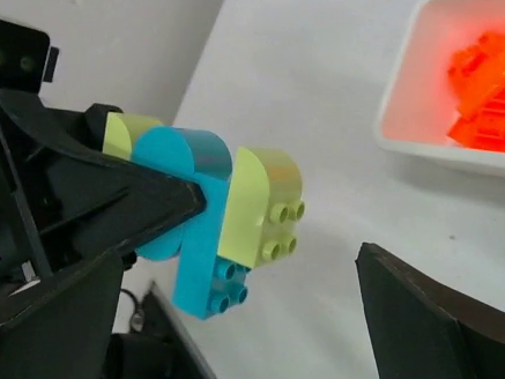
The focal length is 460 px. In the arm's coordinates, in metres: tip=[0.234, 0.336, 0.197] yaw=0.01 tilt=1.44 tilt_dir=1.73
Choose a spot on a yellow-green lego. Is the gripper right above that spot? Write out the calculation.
Yellow-green lego: at (265, 209)
Going straight down, the gripper lands at: (488, 328)
Gap right in the image: about -0.012 m
Gap up in the image: about 0.027 m
Image right, in the arm's axes = (cos(yaw), sin(yaw)) = (cos(0.01), sin(0.01)) = (1.000, 0.010)
Image up, in the arm's axes = (-sin(yaw), cos(yaw)) = (-0.010, 1.000)
Move = gap right * image right + gap up * image up = -0.012 * (1.000, 0.010) + 0.027 * (-0.010, 1.000) = (-0.012, 0.027) m
New position = tip + move = (0.234, 0.336) + (-0.012, 0.027) = (0.222, 0.363) m
Distance to move = sqrt((-0.012)^2 + 0.027^2) = 0.030 m
Lined up (within 0.02 m)? 0.030 >= 0.02, so no
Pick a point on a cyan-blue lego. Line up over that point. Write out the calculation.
Cyan-blue lego: at (210, 282)
Going straight down, the gripper lands at: (488, 328)
Gap right in the image: about -0.048 m
Gap up in the image: about 0.006 m
Image right, in the arm's axes = (cos(yaw), sin(yaw)) = (cos(0.01), sin(0.01)) = (1.000, 0.010)
Image up, in the arm's axes = (-sin(yaw), cos(yaw)) = (-0.010, 1.000)
Move = gap right * image right + gap up * image up = -0.048 * (1.000, 0.010) + 0.006 * (-0.010, 1.000) = (-0.048, 0.006) m
New position = tip + move = (0.234, 0.336) + (-0.048, 0.006) = (0.186, 0.342) m
Distance to move = sqrt((-0.048)^2 + 0.006^2) = 0.048 m
Lined up before the move (within 0.02 m)? 0.048 >= 0.02, so no
